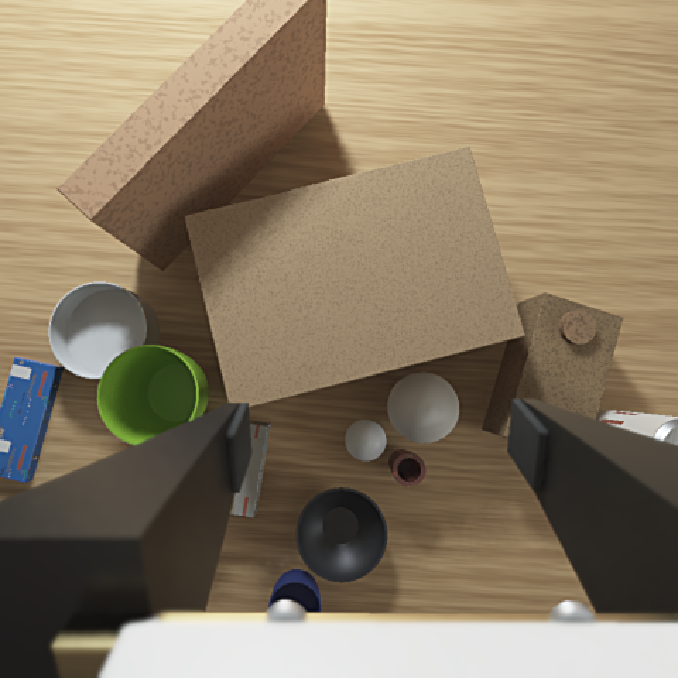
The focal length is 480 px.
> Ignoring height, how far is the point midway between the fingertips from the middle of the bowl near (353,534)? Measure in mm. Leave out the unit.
132
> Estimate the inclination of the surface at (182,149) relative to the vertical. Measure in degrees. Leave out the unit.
0
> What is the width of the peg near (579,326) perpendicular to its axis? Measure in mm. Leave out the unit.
31
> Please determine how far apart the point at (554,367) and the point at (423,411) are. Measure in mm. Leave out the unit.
128
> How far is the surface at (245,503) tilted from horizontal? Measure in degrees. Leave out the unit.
0
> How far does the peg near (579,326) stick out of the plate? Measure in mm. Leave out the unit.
8
